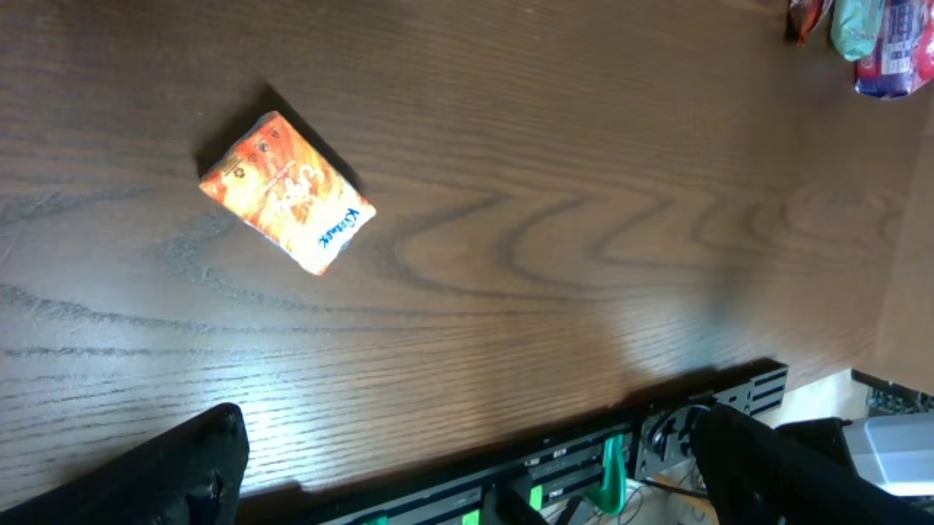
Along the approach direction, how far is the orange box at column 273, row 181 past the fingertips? About 0.156m
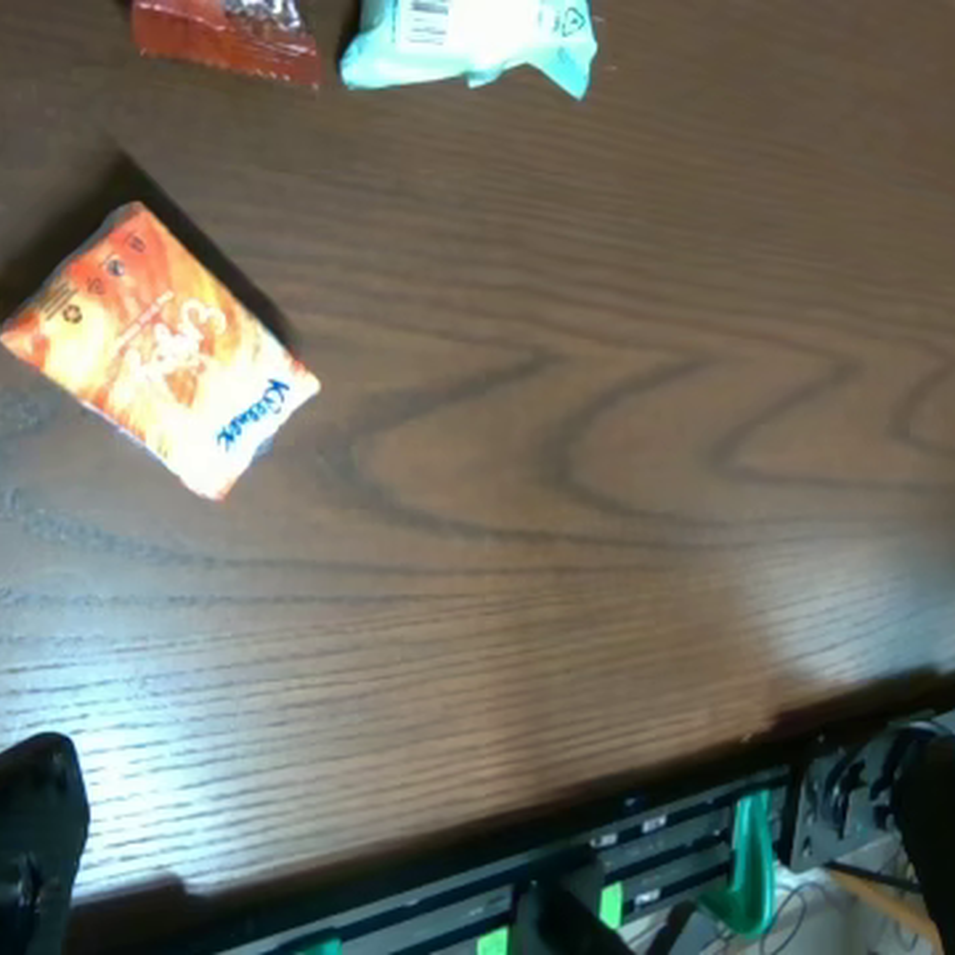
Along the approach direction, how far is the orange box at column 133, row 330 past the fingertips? About 0.156m
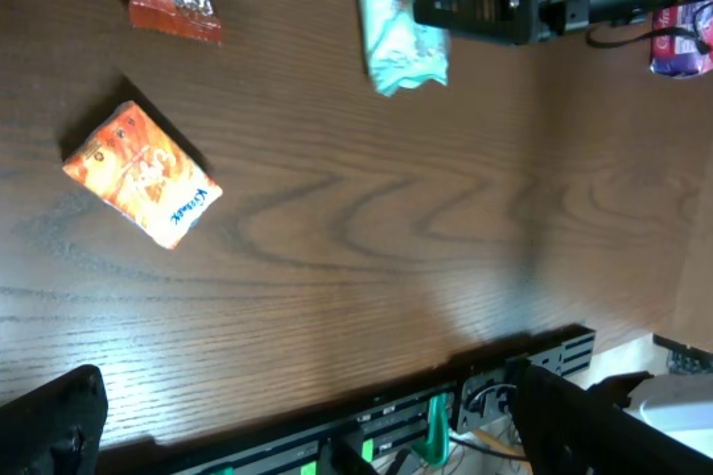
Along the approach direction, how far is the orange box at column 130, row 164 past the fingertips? About 0.156m
